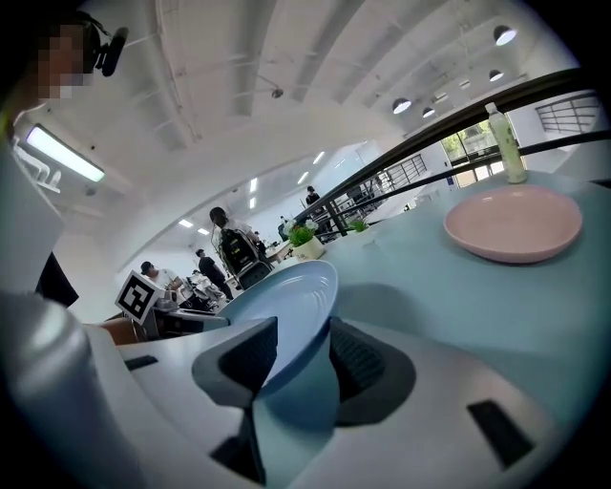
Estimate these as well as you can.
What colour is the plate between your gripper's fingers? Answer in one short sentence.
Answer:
The plate is light blue.
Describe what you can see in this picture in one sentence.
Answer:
A gripper with dark fingers is at a plate on a light blue-green table, with another plate, a bottle and small potted plants nearby, and people in a large white room behind.
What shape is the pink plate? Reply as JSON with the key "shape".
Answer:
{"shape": "round"}
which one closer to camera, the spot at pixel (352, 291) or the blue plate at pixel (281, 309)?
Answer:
The blue plate at pixel (281, 309)
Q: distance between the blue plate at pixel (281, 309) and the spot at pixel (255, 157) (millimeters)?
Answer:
3106 millimetres
